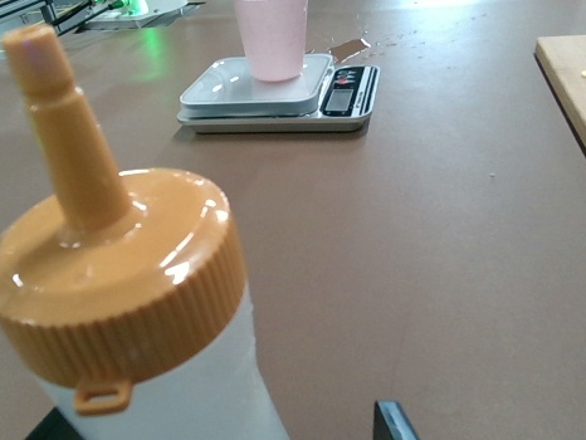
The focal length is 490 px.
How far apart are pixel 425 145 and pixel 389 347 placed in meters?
0.24

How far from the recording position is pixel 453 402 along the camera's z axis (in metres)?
0.23

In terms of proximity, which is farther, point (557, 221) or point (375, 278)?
point (557, 221)

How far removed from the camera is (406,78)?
0.58m

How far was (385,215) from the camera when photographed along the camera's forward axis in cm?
36.6

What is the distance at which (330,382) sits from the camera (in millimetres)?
250

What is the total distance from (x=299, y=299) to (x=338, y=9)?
2.437 ft

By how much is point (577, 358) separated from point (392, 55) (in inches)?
19.66

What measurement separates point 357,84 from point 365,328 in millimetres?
330

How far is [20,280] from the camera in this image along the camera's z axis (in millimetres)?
85

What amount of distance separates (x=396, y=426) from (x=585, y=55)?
1.787 ft

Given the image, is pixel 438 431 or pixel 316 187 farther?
pixel 316 187

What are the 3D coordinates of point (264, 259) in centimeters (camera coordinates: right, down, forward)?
(-2.0, 2.8, 33.7)

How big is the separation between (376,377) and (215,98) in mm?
343

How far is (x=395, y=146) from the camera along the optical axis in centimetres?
45.1

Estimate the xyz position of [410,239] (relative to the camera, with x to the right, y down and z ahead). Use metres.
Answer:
(0.080, 0.014, 0.339)

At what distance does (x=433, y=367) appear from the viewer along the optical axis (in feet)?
0.83

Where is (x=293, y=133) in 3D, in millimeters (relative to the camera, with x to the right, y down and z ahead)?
(0, -86, 495)

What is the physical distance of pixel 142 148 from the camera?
500 millimetres

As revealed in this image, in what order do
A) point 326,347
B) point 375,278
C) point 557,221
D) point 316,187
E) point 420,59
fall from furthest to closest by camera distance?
point 420,59 > point 316,187 > point 557,221 > point 375,278 > point 326,347

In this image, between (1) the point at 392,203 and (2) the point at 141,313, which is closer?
(2) the point at 141,313

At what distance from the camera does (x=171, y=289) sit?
3.25 inches

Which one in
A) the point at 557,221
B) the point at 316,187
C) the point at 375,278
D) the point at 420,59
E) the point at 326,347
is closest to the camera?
the point at 326,347
